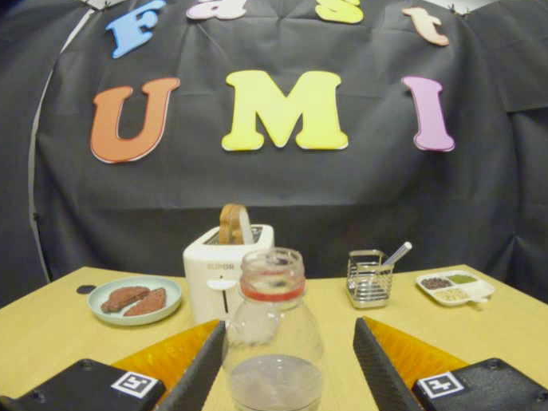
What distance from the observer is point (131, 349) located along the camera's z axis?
292mm

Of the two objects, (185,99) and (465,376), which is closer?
(465,376)

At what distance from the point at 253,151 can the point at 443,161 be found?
1.864 feet

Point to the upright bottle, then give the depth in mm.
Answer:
(273, 348), 112 mm

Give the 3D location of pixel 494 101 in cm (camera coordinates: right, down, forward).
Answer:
(82.7, -48.4, 65.4)

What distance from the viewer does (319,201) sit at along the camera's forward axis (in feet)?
2.198

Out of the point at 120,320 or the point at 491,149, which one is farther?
the point at 491,149

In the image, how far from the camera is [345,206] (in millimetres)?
666

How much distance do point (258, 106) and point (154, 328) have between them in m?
0.664

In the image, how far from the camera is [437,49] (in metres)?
0.669

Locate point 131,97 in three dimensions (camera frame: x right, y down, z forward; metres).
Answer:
(-0.478, -0.416, 0.708)

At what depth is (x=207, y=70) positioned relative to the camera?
705 millimetres

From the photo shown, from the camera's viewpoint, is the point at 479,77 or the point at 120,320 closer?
the point at 120,320

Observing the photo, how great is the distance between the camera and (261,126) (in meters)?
0.692

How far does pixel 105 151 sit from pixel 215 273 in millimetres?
668

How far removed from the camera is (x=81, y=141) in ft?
2.315

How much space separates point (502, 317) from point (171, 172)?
0.880 m

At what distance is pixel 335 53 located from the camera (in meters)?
0.696
